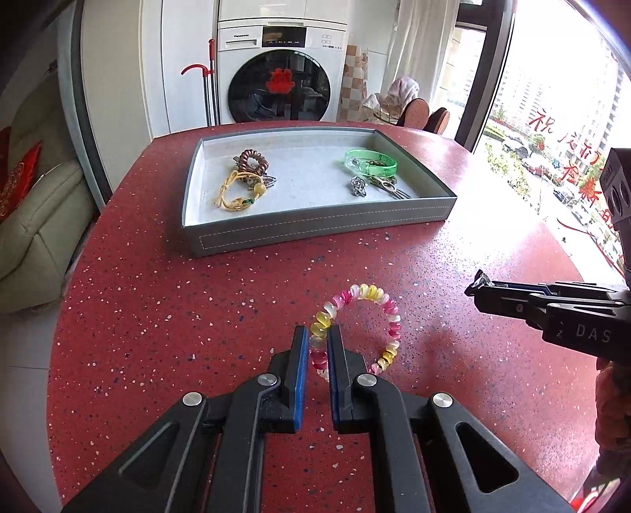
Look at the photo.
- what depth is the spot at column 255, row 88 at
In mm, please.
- 860 mm
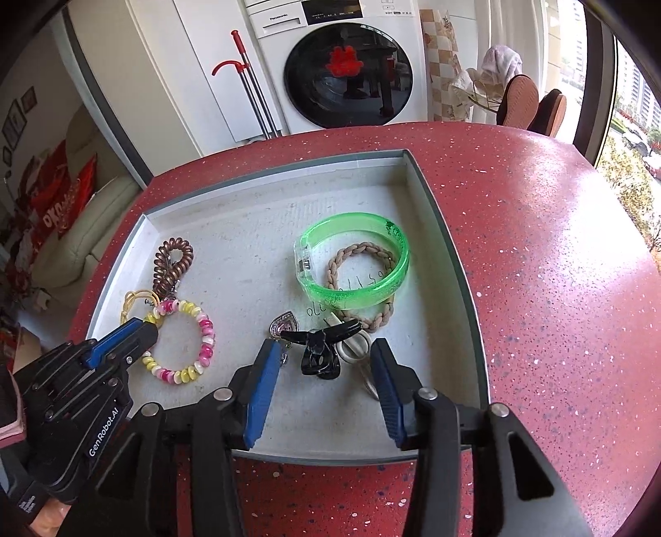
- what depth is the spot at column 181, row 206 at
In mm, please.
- 231 mm
